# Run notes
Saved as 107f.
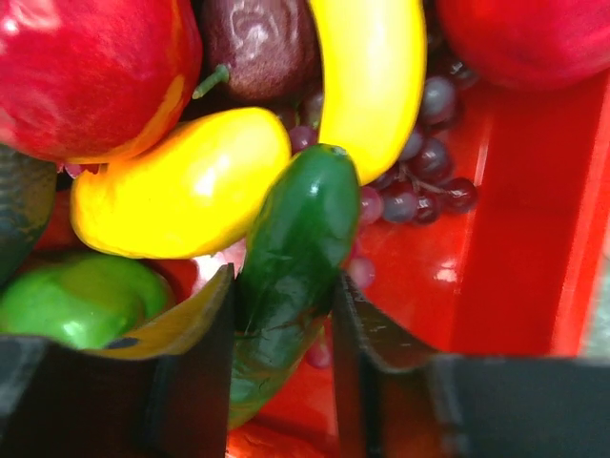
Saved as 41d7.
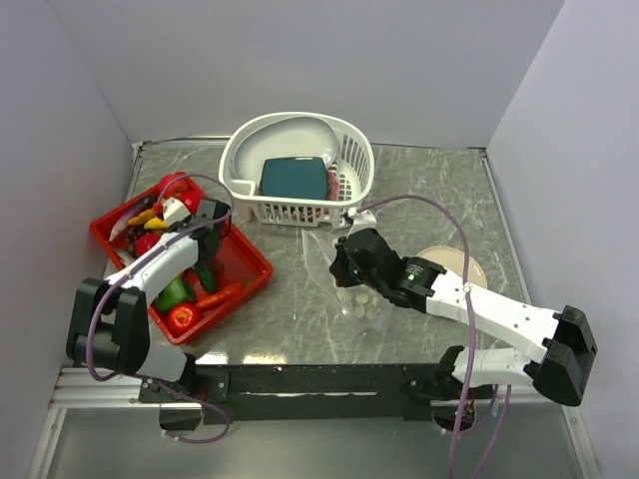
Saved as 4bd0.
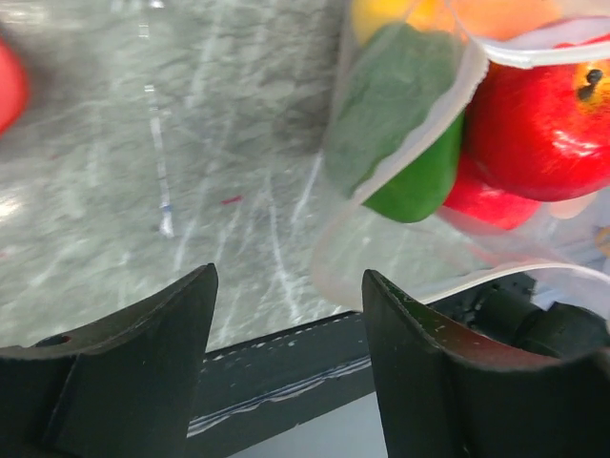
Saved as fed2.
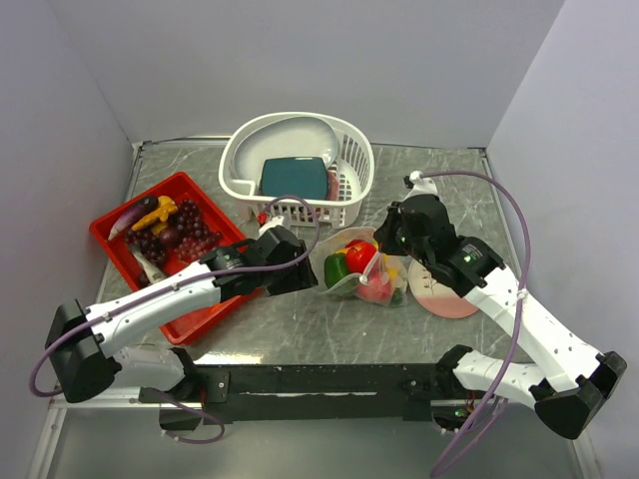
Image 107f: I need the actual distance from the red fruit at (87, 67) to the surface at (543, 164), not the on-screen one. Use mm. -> 181 mm
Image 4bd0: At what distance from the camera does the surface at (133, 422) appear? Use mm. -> 80 mm
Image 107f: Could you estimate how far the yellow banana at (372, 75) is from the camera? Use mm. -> 125 mm
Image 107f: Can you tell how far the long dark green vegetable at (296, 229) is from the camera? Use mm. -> 115 mm
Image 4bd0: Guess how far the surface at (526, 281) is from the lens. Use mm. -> 496 mm
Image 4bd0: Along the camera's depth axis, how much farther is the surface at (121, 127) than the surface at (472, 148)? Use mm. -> 50 mm
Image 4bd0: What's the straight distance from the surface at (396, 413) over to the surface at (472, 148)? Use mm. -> 135 mm
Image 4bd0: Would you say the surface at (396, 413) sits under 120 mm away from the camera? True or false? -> true
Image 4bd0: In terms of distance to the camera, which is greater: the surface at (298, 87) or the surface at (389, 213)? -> the surface at (298, 87)
